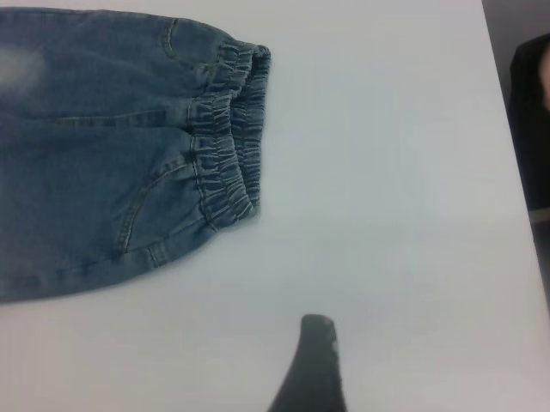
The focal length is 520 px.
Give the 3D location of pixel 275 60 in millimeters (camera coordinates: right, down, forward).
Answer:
(6, -175, 609)

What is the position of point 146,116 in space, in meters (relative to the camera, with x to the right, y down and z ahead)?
(-0.130, -0.099, 0.550)

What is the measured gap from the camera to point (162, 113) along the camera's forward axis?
0.549 metres

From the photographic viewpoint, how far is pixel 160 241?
0.479 m

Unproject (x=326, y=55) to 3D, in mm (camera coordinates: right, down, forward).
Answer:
(65, -179, 605)

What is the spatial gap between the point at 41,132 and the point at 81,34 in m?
0.146

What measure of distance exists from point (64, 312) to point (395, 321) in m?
0.286

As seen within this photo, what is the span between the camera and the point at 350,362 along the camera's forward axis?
1.381 ft

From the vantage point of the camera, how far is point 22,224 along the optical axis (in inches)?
19.70

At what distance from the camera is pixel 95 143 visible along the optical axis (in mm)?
539

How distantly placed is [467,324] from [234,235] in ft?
0.707

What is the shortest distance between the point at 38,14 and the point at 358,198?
46.7 centimetres

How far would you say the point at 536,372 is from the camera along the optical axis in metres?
0.405

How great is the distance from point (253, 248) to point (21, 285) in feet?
0.680

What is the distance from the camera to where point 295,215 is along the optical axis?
19.57 inches

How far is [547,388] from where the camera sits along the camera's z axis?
398mm

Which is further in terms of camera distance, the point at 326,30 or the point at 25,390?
the point at 326,30

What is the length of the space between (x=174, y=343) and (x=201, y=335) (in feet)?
0.076

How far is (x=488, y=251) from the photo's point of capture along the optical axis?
0.461m

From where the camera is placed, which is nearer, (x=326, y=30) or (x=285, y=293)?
(x=285, y=293)

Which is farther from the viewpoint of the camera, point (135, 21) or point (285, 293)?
point (135, 21)
